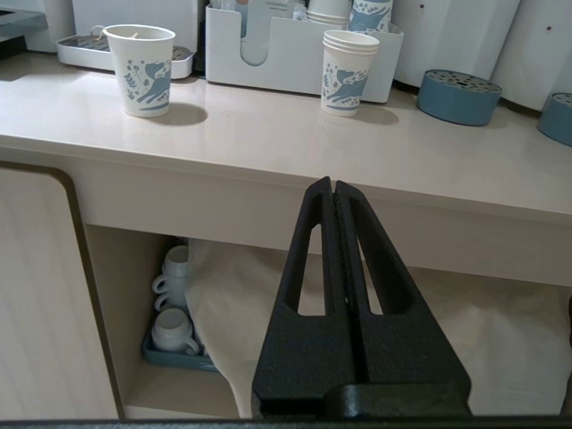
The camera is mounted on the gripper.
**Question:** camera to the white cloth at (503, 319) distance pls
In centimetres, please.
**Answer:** The depth is 69.2 centimetres.

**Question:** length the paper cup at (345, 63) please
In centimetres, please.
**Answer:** It comes to about 11.2 centimetres.

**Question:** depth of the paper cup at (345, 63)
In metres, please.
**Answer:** It's 0.523 metres away.

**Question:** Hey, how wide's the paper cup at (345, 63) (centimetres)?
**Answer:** Best guess: 5.9 centimetres.

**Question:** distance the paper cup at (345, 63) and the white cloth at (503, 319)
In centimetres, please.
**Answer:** The distance is about 50.2 centimetres.

